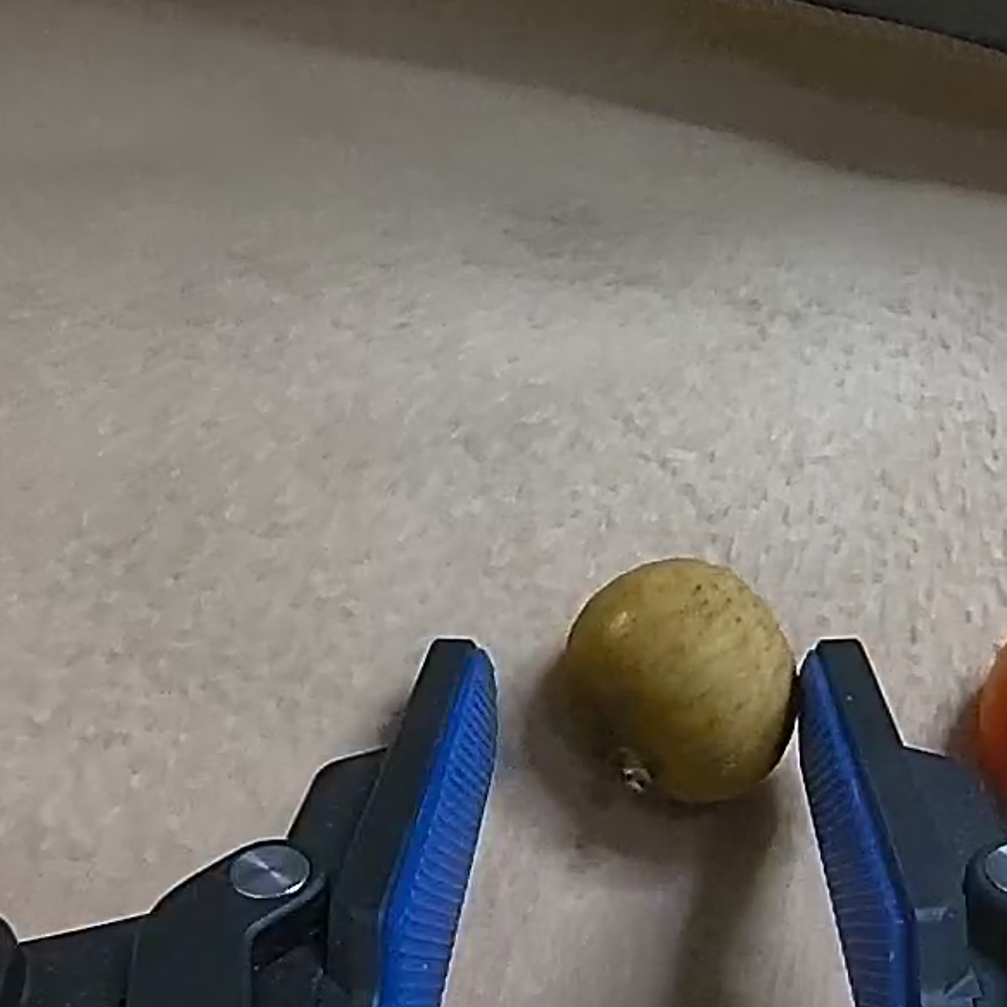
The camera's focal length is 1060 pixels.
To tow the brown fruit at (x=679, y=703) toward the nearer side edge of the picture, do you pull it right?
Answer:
Yes
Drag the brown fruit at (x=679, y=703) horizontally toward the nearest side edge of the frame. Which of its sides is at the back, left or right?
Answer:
Left
